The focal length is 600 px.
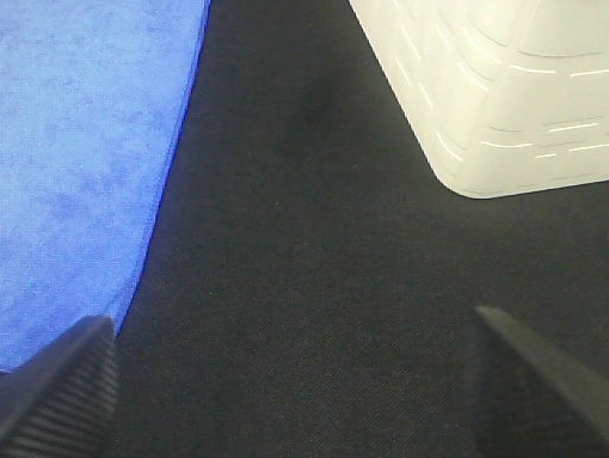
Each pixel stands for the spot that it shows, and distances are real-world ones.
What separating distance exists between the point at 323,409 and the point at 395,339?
0.198 ft

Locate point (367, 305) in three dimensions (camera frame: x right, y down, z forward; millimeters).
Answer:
(38, 46, 369)

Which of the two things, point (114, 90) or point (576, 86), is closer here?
point (576, 86)

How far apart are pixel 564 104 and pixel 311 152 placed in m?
0.17

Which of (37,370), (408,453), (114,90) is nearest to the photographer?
(37,370)

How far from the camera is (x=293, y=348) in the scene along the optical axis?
35.1cm

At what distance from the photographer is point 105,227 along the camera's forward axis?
39.5 cm

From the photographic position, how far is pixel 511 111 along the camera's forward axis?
1.096ft

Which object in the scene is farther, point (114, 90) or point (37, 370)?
point (114, 90)

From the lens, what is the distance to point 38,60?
1.537 ft

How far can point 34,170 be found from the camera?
0.41m

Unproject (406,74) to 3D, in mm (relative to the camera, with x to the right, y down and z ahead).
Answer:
(74, -112, 431)

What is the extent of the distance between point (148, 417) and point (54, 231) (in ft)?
0.47

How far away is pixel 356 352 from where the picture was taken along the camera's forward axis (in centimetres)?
35.2

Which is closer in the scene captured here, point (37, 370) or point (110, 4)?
point (37, 370)

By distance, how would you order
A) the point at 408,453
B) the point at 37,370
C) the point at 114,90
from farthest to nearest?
the point at 114,90
the point at 408,453
the point at 37,370

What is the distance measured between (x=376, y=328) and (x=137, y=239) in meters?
0.16

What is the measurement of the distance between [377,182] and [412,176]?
2.6 centimetres

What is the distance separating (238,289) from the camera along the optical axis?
0.37m

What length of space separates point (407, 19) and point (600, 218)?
0.19 m

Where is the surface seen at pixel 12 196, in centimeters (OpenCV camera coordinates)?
(-19.9, -2.2, 40.3)

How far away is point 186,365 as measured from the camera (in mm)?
342

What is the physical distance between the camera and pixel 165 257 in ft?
1.25
